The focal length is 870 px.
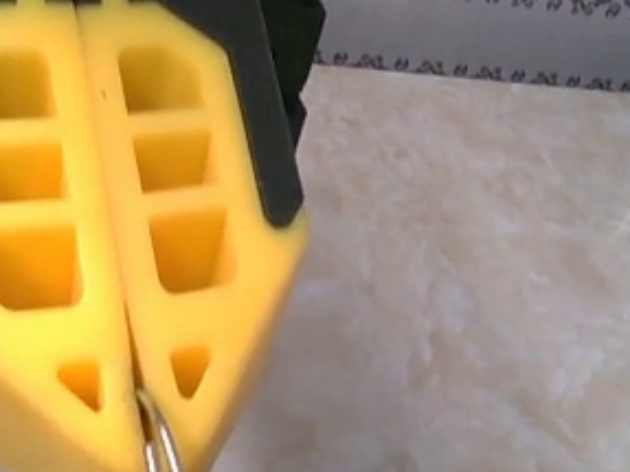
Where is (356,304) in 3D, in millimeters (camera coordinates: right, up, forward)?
(24, -41, 531)

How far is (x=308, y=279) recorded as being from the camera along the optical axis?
0.535 meters

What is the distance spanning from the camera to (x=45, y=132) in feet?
0.333

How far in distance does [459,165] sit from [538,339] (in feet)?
0.537

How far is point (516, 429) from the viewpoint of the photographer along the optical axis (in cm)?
49.4

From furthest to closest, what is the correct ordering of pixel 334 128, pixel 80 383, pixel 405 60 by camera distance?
pixel 405 60 → pixel 334 128 → pixel 80 383

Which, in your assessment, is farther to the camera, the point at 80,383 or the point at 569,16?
the point at 569,16

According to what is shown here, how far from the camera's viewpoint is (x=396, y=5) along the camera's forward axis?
30.44 inches

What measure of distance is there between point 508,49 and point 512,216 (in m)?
0.257

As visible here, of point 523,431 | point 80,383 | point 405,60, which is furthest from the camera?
point 405,60

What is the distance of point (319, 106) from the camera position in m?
0.672

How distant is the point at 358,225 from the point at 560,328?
0.142m

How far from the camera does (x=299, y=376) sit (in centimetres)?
48.0

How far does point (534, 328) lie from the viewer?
21.91 inches

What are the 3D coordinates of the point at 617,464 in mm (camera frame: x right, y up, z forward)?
(166, -126, 496)

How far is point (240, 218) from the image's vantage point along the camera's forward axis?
106 millimetres

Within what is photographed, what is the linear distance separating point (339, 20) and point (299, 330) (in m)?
0.364

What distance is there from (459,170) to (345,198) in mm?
106

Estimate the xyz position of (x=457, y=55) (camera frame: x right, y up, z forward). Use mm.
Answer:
(129, 166, 825)

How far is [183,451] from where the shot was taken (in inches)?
3.72

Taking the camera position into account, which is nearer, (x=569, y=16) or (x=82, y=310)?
(x=82, y=310)

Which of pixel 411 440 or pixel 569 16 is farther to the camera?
pixel 569 16

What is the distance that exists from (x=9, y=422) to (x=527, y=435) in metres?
0.435
